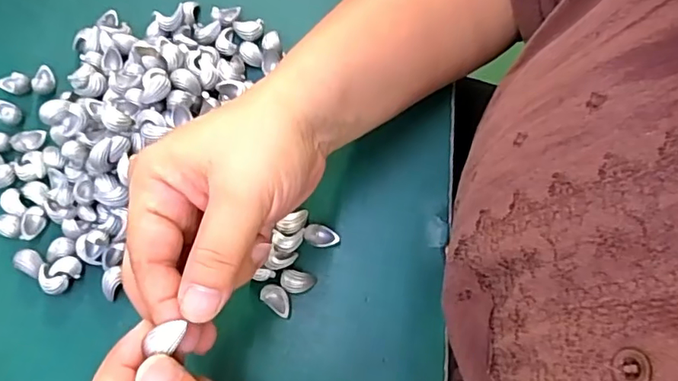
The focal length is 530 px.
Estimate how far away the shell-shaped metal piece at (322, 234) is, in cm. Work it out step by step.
Edges: (303, 233), (340, 240)
Real size: about 2.2 cm
Size in pixels = sqrt((340 - 303)^2 + (240 - 233)^2) = 38 px
Depth = focal length * real size / size in pixels = 530 * 2.2 / 38 = 30.7 cm
